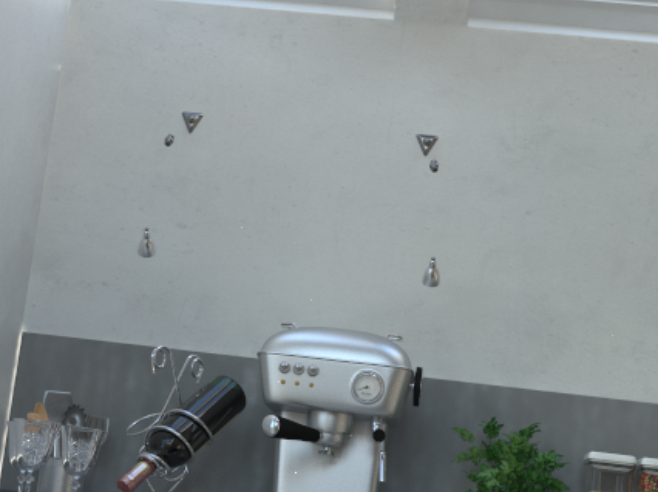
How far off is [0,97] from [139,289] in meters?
0.59

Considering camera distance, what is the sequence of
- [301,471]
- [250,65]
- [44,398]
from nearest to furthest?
[301,471], [44,398], [250,65]

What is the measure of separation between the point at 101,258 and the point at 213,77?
0.53 metres

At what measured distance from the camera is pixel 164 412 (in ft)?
9.54

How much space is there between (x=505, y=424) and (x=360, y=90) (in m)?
0.89

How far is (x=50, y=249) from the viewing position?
3292mm

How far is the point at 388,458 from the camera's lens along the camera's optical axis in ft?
10.3

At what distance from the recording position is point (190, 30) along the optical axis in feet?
11.1

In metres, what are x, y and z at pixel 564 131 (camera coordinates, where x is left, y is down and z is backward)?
(-0.57, -0.28, -3.29)

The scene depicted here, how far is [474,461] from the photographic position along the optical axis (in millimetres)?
2979

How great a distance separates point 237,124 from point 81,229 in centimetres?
46

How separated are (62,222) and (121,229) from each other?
147mm

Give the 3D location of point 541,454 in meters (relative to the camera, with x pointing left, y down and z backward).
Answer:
(-0.45, 0.45, -2.92)

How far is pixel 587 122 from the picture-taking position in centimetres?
329

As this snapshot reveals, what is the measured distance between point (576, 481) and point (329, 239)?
81 cm

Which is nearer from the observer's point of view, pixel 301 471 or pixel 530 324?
pixel 301 471

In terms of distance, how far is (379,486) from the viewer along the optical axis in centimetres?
293

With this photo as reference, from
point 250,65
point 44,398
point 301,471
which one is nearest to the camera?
point 301,471

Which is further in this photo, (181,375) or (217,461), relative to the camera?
(217,461)

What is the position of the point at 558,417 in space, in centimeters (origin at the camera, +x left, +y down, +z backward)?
(-52, 40, -313)

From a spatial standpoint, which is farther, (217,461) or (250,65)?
(250,65)

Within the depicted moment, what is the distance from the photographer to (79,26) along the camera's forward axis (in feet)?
11.2

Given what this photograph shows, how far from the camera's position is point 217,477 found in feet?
10.3
